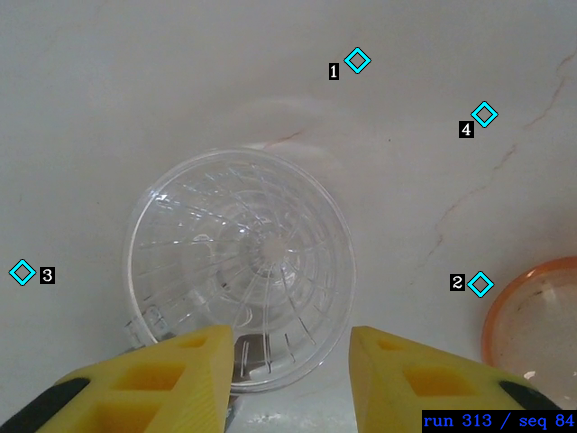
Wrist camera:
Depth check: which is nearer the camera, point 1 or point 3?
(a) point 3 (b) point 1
b
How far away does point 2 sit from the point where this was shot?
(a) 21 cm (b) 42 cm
a
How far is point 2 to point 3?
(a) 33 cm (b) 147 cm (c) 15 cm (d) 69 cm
a
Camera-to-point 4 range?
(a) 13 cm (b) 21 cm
b
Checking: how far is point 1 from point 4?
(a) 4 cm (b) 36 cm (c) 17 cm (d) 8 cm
d
